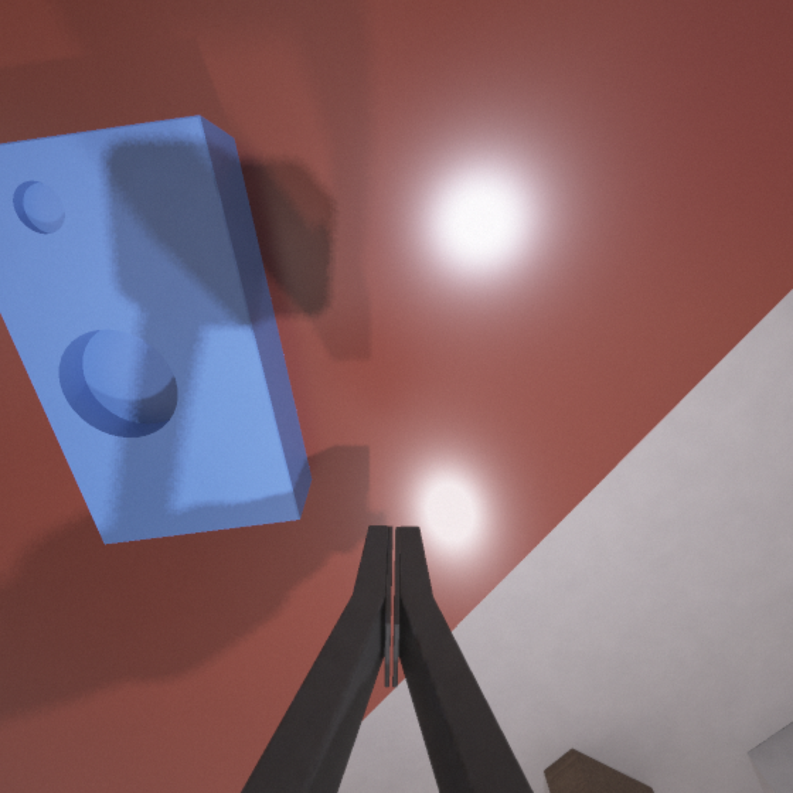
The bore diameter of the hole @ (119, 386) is 3.4 cm.
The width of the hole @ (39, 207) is 1.2 cm.
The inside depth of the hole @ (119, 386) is 1.1 cm.
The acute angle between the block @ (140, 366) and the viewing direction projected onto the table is 3°.
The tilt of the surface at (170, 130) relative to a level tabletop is 0°.
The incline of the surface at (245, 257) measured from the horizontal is 90°.
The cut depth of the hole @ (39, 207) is 0.3 cm.
